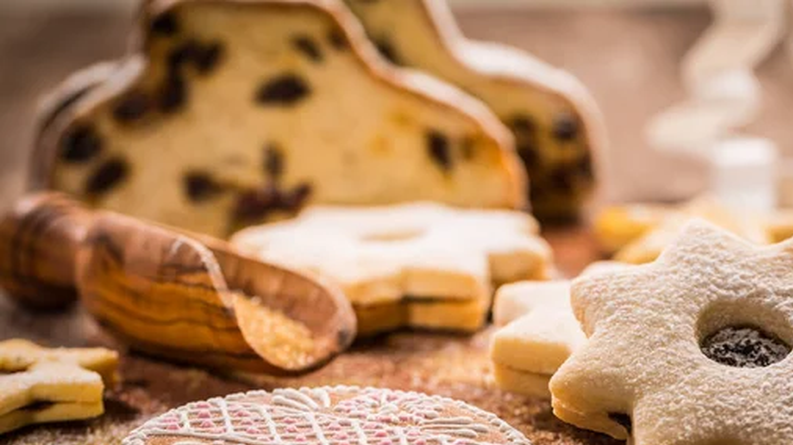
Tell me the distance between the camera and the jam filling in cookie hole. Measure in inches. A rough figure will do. 12 in.
